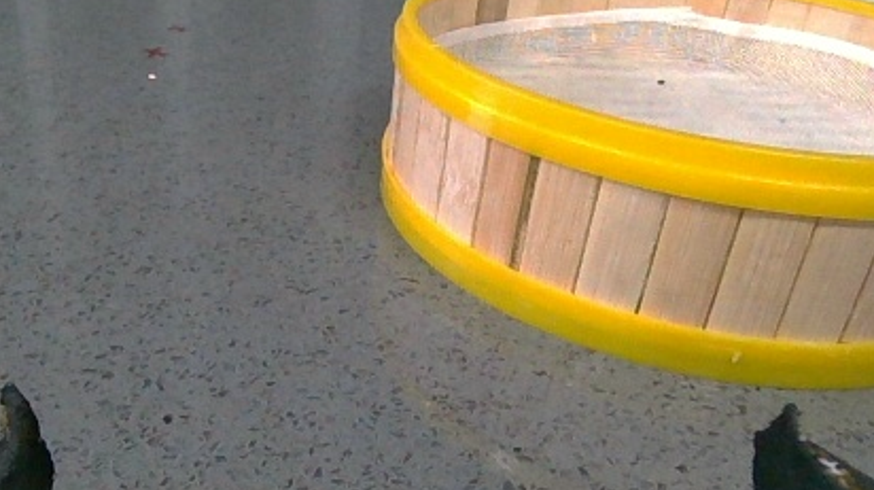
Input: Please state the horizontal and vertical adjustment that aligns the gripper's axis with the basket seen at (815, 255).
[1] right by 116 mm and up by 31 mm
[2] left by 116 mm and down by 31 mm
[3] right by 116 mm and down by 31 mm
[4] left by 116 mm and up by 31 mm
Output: 3
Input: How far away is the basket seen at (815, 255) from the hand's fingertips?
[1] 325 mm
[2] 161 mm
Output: 2
